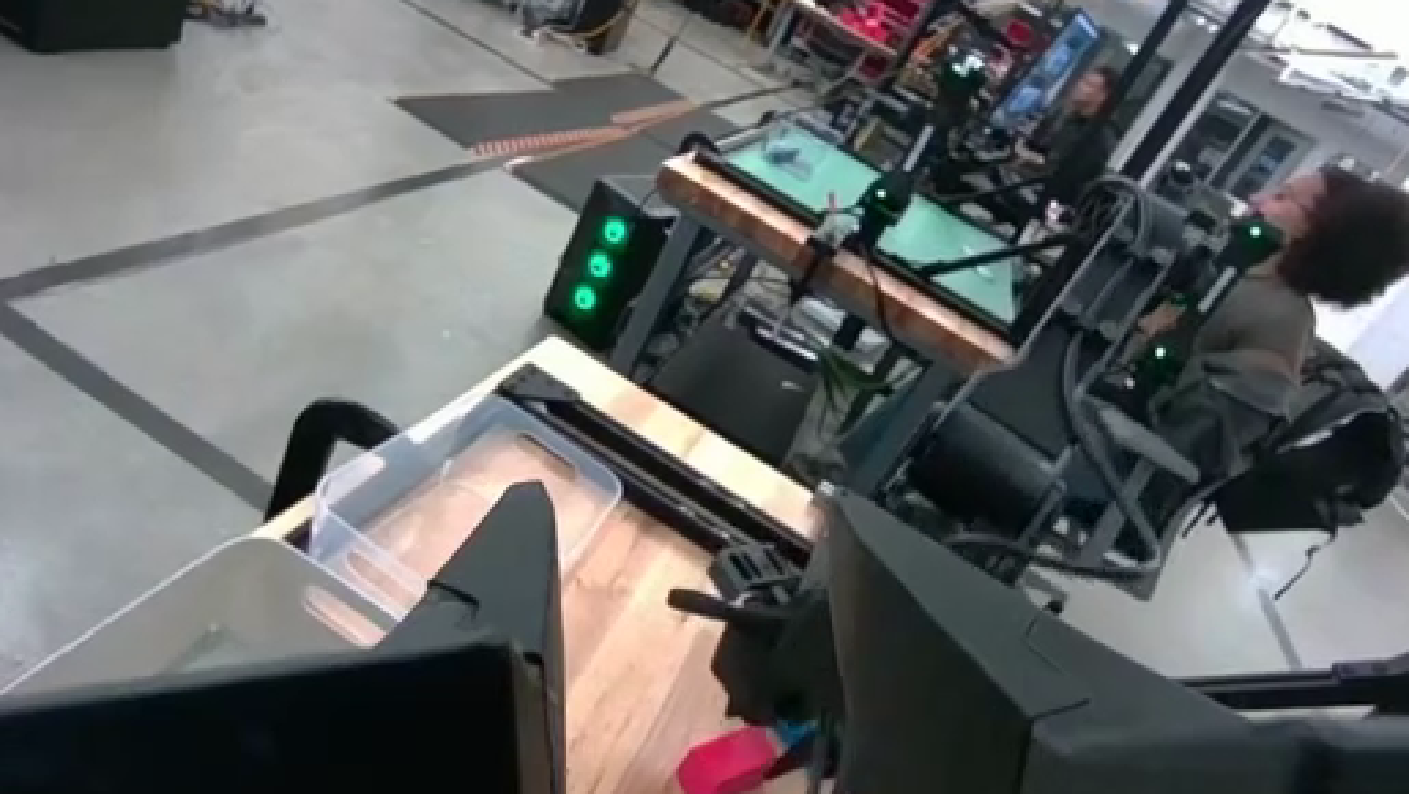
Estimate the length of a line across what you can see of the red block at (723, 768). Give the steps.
Real span ≈ 6.5 cm
Opposite edges: (681, 788), (773, 745)
Apparent span = √((773 - 681)² + (788 - 745)²) = 102 px
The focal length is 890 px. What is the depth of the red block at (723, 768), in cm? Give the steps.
Distance = focal length × real span / apparent span = 890 × 6.5 / 102 = 56.7 cm
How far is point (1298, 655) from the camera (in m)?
3.106
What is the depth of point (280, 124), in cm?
319.3
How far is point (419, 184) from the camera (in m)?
3.281
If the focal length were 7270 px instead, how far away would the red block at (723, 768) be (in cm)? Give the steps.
Distance = focal length × real span / apparent span = 7270 × 6.5 / 102 = 463.3 cm
